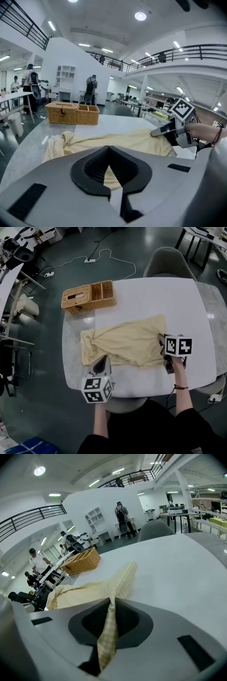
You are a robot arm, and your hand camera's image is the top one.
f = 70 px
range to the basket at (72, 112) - 0.323 m.
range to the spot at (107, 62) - 5.007 m.
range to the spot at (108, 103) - 5.132 m.
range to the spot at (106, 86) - 3.759 m.
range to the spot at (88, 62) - 2.882 m.
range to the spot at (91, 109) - 0.480 m.
